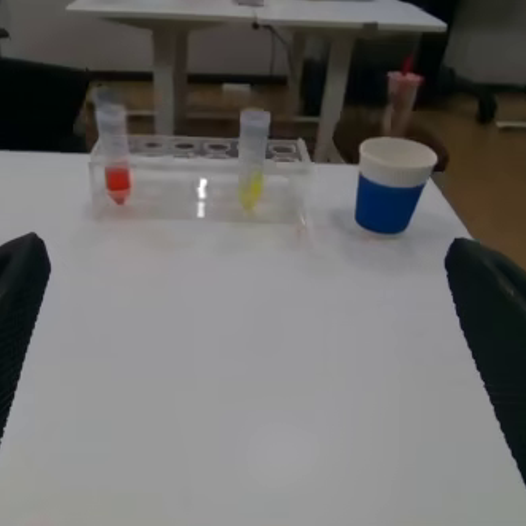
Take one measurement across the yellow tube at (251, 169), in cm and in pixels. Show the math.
Physical span ≈ 11.1 cm
Edges: (249, 210), (255, 109)
Span in the image = √((255 − 249)² + (210 − 109)²) = 101 px
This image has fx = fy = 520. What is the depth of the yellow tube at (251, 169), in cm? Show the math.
Depth = focal length × physical span ÷ span in the image = 520 × 11.1 ÷ 101 = 57.1 cm
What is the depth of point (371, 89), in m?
3.074
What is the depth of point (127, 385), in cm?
39.7
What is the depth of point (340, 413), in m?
0.380
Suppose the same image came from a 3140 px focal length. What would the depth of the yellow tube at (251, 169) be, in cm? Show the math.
Depth = focal length × physical span ÷ span in the image = 3140 × 11.1 ÷ 101 = 345.1 cm
